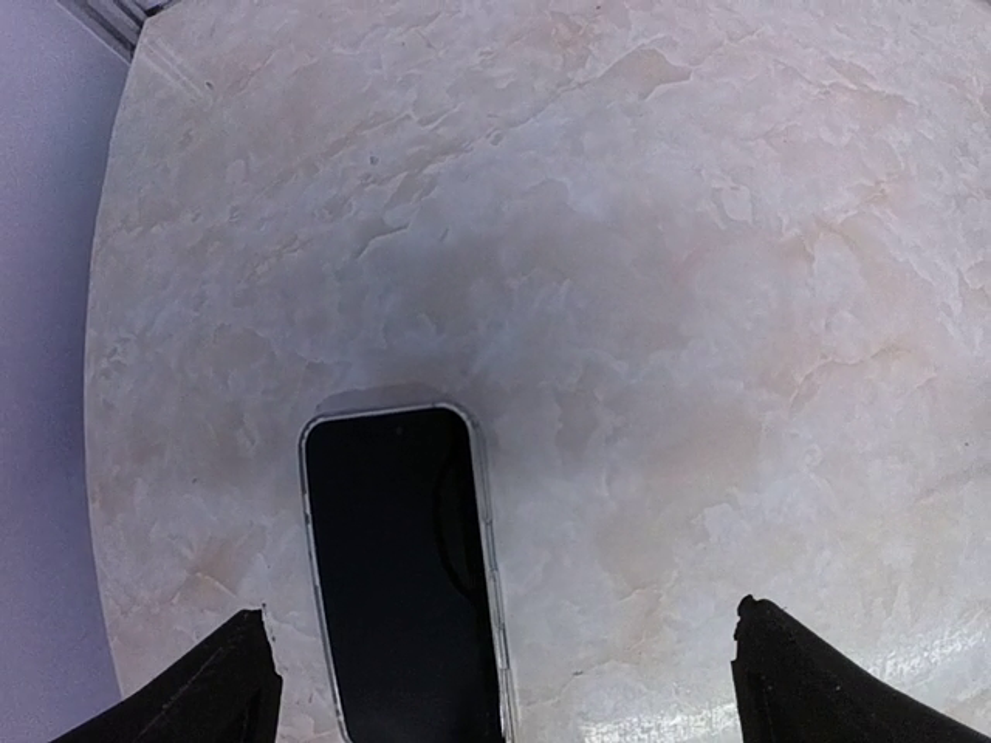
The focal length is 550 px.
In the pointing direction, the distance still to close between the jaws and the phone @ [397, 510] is 3.8 inches.
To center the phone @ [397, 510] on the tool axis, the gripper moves 1.5 inches to the left and 1.9 inches down.
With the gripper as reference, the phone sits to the left.
